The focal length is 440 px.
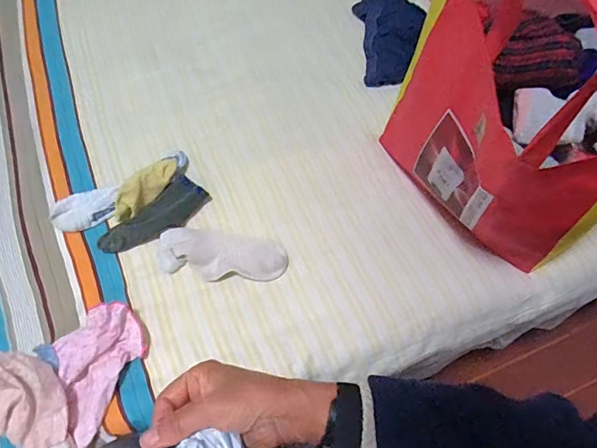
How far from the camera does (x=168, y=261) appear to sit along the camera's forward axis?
582 millimetres

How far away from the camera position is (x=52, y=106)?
2.239ft

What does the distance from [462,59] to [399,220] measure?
0.24 m

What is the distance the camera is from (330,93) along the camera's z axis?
0.70 meters

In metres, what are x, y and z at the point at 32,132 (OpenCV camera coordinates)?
(-0.395, -0.135, 0.661)

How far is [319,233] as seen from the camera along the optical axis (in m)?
0.61

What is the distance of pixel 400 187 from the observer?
0.65 meters

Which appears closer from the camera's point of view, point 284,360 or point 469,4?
point 469,4

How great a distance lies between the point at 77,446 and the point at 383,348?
0.36m

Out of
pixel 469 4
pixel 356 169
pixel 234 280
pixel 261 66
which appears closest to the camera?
pixel 469 4

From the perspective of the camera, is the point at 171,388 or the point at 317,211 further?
the point at 317,211

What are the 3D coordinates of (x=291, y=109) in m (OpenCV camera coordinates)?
(-0.011, -0.176, 0.684)

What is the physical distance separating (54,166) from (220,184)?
0.24 meters

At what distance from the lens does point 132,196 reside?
59.0 centimetres

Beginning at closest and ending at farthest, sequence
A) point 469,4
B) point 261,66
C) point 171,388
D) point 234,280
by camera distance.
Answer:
point 171,388, point 469,4, point 234,280, point 261,66

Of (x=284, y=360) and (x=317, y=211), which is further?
(x=317, y=211)

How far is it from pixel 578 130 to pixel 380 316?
0.30 metres

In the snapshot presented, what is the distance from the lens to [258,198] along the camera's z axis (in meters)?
0.64

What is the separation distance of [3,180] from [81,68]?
0.22 meters

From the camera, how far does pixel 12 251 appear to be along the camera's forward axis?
1.936ft

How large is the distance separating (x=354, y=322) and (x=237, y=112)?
0.36 metres

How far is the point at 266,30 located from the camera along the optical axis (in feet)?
2.50

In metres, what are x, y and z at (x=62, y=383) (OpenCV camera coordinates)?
(-0.260, 0.176, 0.489)
